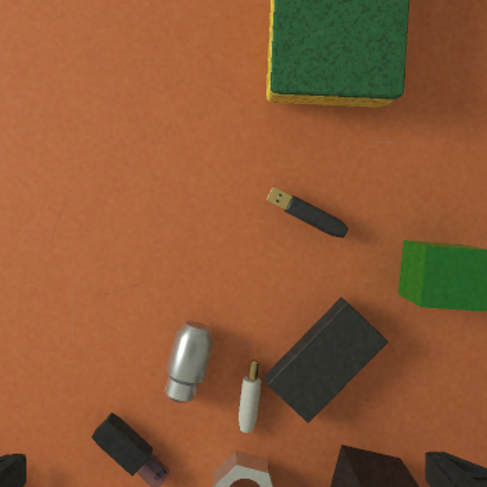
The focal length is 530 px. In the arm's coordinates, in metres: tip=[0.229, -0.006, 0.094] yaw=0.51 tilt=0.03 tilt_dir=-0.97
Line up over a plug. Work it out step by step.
Plug: pixel (189, 361)
Where the gripper would land: (226, 306)
Gap right in the image ≈ -0.020 m
Gap up in the image ≈ -0.025 m
Image right, in the arm's axes = (cos(yaw), sin(yaw)) = (cos(0.51), sin(0.51)) = (0.873, 0.488)
Image up, in the arm's axes = (-sin(yaw), cos(yaw)) = (-0.488, 0.873)
Move = gap right × image right + gap up × image up = -0.020 × (0.873, 0.488) + (-0.025) × (-0.488, 0.873) = (-0.005, -0.032) m
Goal = tip + move = (0.229, -0.006) + (-0.005, -0.032) = (0.224, -0.038) m
Length of the move = √((-0.005)² + (-0.032)²) = 0.032 m
Lined up before the move (within 0.02 m)? 0.032 ≥ 0.02, so no
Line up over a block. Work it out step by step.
Block: pixel (325, 360)
Where the gripper would land: (226, 306)
Gap right in the image ≈ 0.054 m
Gap up in the image ≈ -0.027 m
Image right, in the arm's axes = (cos(yaw), sin(yaw)) = (cos(0.51), sin(0.51)) = (0.873, 0.488)
Image up, in the arm's axes = (-sin(yaw), cos(yaw)) = (-0.488, 0.873)
Move = gap right × image right + gap up × image up = 0.054 × (0.873, 0.488) + (-0.027) × (-0.488, 0.873) = (0.060, 0.003) m
Goal = tip + move = (0.229, -0.006) + (0.060, 0.003) = (0.289, -0.003) m
Length of the move = √(0.060² + 0.003²) = 0.060 m
Lined up before the move (within 0.02 m)? 0.060 ≥ 0.02, so no
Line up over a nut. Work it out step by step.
Nut: pixel (243, 469)
Where the gripper would land: (226, 306)
Gap right in the image ≈ 0.009 m
Gap up in the image ≈ -0.088 m
Image right, in the arm's axes = (cos(yaw), sin(yaw)) = (cos(0.51), sin(0.51)) = (0.873, 0.488)
Image up, in the arm's axes = (-sin(yaw), cos(yaw)) = (-0.488, 0.873)
Move = gap right × image right + gap up × image up = 0.009 × (0.873, 0.488) + (-0.088) × (-0.488, 0.873) = (0.051, -0.072) m
Goal = tip + move = (0.229, -0.006) + (0.051, -0.072) = (0.280, -0.078) m
Length of the move = √(0.051² + (-0.072)²) = 0.088 m
Lined up before the move (within 0.02 m)? 0.088 ≥ 0.02, so no
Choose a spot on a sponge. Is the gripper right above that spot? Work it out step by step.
Sponge: pixel (337, 36)
Where the gripper would land: (226, 306)
Gap right in the image ≈ 0.054 m
Gap up in the image ≈ 0.140 m
Image right, in the arm's axes = (cos(yaw), sin(yaw)) = (cos(0.51), sin(0.51)) = (0.873, 0.488)
Image up, in the arm's axes = (-sin(yaw), cos(yaw)) = (-0.488, 0.873)
Move = gap right × image right + gap up × image up = 0.054 × (0.873, 0.488) + 0.140 × (-0.488, 0.873) = (-0.021, 0.149) m
Goal = tip + move = (0.229, -0.006) + (-0.021, 0.149) = (0.208, 0.143) m
Length of the move = √((-0.021)² + 0.149²) = 0.150 m
Lined up (within 0.02 m)? 0.150 ≥ 0.02, so no
